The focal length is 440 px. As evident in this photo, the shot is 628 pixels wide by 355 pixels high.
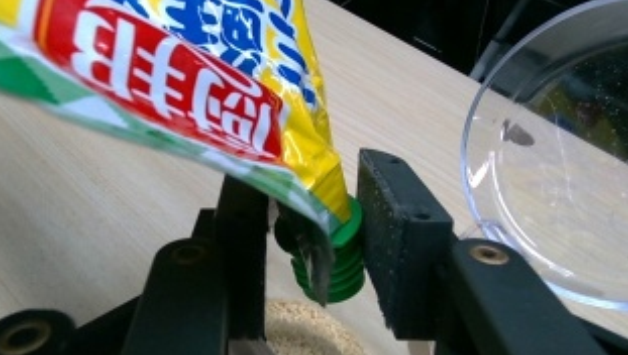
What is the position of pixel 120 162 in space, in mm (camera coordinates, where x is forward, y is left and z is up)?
(257, 118, 9)

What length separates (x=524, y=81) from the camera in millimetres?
144

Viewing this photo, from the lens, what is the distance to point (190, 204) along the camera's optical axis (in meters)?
0.25

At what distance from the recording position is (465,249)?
0.08 meters

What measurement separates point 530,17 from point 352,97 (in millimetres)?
1397

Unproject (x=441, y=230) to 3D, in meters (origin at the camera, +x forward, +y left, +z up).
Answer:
(0.078, -0.022, -0.009)

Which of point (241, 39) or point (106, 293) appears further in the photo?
point (106, 293)

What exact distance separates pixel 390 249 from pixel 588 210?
0.280 feet

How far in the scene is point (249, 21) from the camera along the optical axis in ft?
0.28

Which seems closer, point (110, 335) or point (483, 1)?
point (110, 335)

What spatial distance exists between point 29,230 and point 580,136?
0.23 m

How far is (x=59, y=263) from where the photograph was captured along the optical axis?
0.20 m

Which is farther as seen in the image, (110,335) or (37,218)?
(37,218)

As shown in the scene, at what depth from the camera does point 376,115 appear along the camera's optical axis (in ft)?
1.33

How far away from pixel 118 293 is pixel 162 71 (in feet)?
0.54

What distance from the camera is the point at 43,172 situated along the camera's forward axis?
0.23 m

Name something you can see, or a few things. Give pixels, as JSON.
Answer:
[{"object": "clear round dish", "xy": [584, 148]}]

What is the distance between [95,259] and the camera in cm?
20.7
